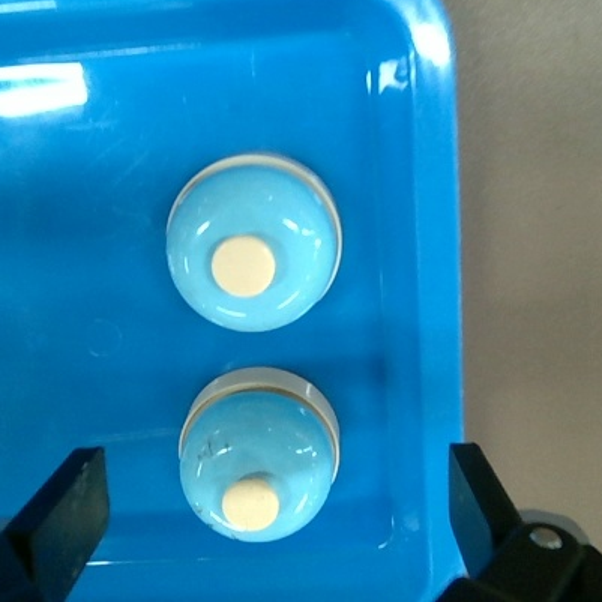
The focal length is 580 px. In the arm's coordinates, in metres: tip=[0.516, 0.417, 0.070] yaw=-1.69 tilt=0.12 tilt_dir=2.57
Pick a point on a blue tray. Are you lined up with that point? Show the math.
Blue tray: pixel (27, 114)
Spot straight below the gripper: (296, 354)
Gap right in the image ≈ -0.097 m
Gap up in the image ≈ 0.096 m
Image right, in the arm's axes = (cos(yaw), sin(yaw)) = (cos(-1.69), sin(-1.69)) = (-0.119, -0.993)
Image up, in the arm's axes = (-sin(yaw), cos(yaw)) = (0.993, -0.119)
Move = gap right * image right + gap up * image up = -0.097 * (-0.119, -0.993) + 0.096 * (0.993, -0.119) = (0.107, 0.085) m
Goal = tip + move = (0.516, 0.417) + (0.107, 0.085) = (0.623, 0.502) m
Length of the move = sqrt(0.107^2 + 0.085^2) = 0.137 m
Lined up (within 0.02 m)? 0.137 >= 0.02, so no
